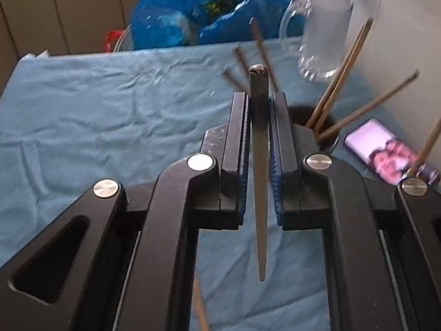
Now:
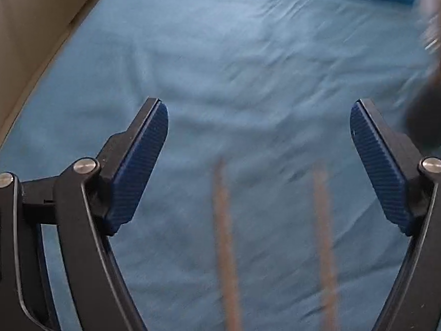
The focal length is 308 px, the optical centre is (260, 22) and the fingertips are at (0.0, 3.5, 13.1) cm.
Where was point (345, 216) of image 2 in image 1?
[217, 270]
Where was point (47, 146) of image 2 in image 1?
out of view
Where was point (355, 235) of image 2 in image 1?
[229, 284]
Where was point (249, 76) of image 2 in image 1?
[119, 157]
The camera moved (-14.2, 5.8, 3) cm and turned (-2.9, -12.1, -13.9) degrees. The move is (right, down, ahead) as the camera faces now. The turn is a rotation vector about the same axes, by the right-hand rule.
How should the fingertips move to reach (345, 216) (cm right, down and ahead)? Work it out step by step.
Same point in image 1: (217, 270)
Lens distortion: too large to triangulate
Depth ≈ 25.4 cm
Right of the camera ≈ 8.5 cm
Down from the camera ≈ 19.4 cm
Offset = (right, down, depth) - fingertips = (8.5, 19.4, 25.4) - (0.0, 3.5, 13.1) = (8.5, 15.9, 12.3) cm
Between the fingers? no
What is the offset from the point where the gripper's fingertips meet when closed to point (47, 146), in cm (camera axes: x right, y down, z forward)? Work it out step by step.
Same point in image 1: out of view, so can't triangulate
Depth ≈ 24.7 cm
Right of the camera ≈ -22.4 cm
Down from the camera ≈ 13.0 cm
Offset = (right, down, depth) - fingertips = (-22.4, 13.0, 24.7) - (0.0, 3.5, 13.1) = (-22.4, 9.5, 11.6) cm
Between the fingers? no
